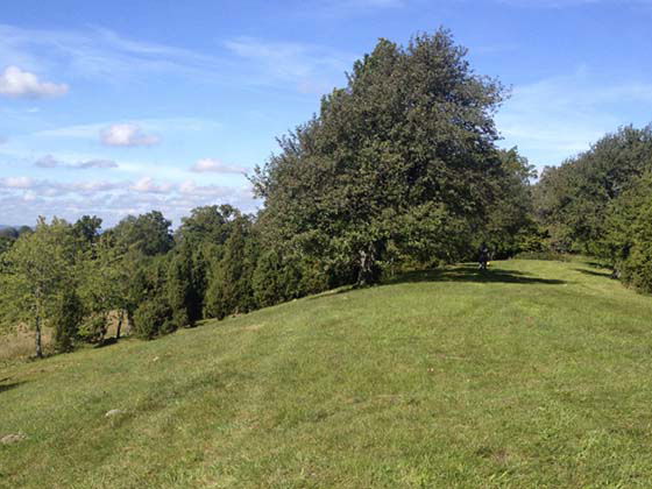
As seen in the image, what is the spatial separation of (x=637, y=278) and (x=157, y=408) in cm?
3682

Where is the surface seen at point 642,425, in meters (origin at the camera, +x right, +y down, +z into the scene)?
(5.13, 2.96, 8.59)

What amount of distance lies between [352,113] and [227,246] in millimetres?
30208

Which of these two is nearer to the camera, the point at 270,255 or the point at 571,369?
the point at 571,369

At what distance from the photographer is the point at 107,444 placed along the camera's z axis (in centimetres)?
1015

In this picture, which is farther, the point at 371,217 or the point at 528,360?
the point at 371,217

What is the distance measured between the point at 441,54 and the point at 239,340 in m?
20.3

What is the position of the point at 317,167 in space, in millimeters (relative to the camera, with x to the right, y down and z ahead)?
(-527, -4274, 27262)

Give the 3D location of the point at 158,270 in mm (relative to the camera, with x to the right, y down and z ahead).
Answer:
(-17978, 2813, 51515)

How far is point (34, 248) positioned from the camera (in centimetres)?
4102

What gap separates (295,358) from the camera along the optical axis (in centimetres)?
1494

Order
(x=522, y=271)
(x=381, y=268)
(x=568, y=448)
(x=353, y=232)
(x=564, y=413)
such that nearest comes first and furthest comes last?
(x=568, y=448) → (x=564, y=413) → (x=353, y=232) → (x=381, y=268) → (x=522, y=271)

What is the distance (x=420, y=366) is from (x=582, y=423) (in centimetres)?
525

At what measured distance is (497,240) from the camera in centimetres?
6075

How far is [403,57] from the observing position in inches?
1151

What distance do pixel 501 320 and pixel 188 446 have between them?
39.2 feet

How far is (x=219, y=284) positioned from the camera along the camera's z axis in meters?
49.5

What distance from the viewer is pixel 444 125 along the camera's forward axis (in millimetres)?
26937

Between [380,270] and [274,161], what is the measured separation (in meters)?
10.7

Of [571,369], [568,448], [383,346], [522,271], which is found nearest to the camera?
[568,448]

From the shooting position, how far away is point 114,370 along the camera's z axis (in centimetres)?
1805

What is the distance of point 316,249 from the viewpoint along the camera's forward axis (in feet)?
94.4
